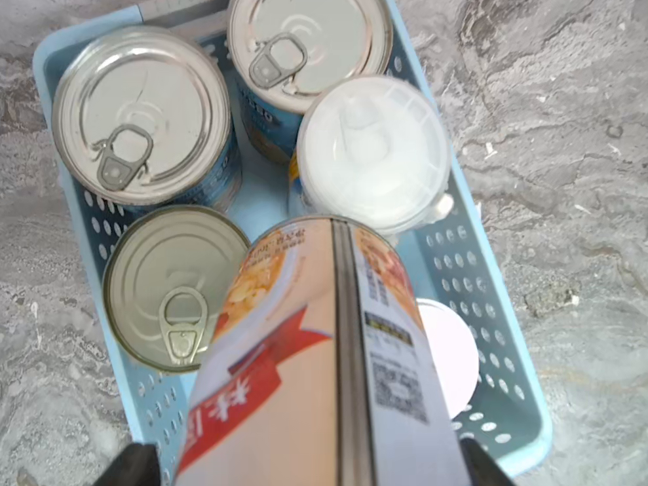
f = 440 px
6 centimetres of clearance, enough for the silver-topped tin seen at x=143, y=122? no
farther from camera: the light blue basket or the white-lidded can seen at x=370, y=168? The light blue basket is deeper.
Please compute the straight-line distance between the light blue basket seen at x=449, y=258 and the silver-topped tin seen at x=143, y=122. The distance is about 19.6 centimetres.
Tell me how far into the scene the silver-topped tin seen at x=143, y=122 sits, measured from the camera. Roughly 20.5 centimetres.
